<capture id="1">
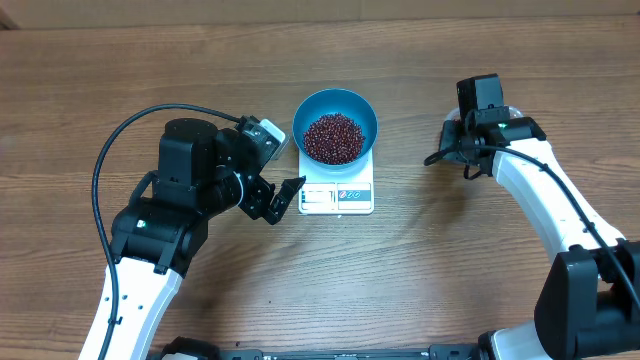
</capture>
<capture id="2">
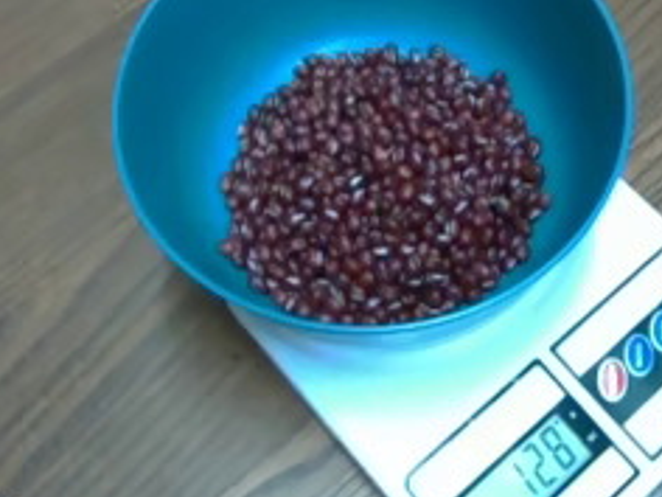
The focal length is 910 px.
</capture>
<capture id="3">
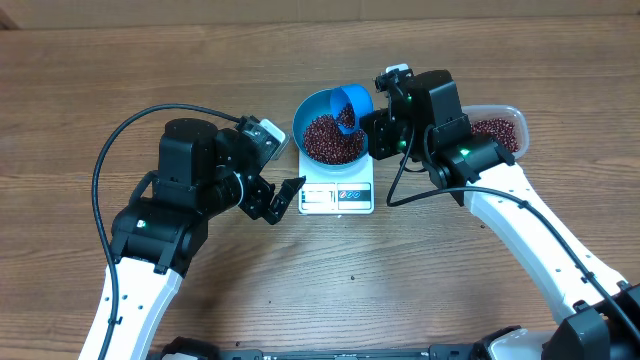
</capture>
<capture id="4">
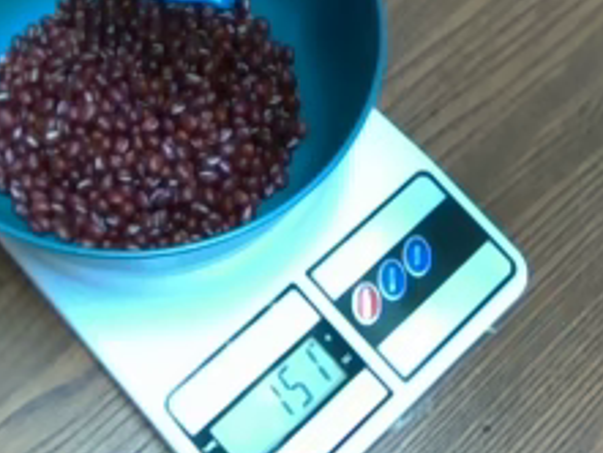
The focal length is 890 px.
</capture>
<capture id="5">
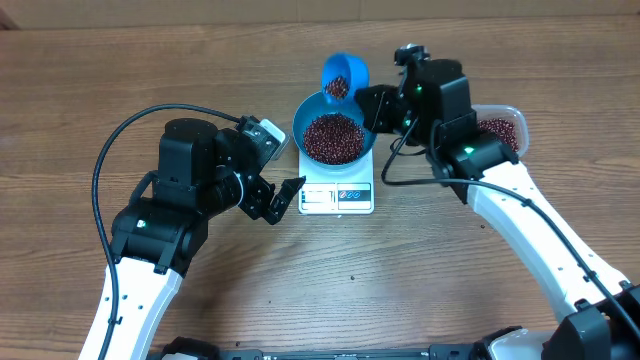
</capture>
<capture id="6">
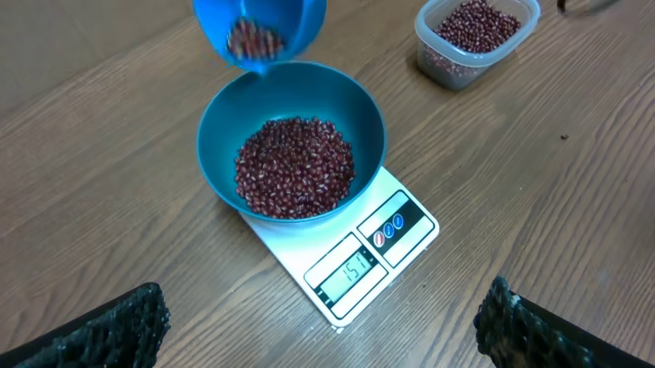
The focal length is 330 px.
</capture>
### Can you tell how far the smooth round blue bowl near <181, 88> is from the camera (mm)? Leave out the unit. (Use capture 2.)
335

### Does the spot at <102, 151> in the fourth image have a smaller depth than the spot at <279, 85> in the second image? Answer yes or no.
Yes.

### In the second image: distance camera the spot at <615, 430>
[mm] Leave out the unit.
324

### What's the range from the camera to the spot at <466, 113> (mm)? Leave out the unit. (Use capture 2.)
349

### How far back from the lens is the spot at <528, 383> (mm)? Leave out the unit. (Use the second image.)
331

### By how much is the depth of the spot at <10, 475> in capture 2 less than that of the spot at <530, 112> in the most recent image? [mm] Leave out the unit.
76

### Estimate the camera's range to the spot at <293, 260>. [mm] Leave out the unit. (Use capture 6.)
328

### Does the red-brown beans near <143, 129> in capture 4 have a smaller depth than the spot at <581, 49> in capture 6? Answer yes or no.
Yes.

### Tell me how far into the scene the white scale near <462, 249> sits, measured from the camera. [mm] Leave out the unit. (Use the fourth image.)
360

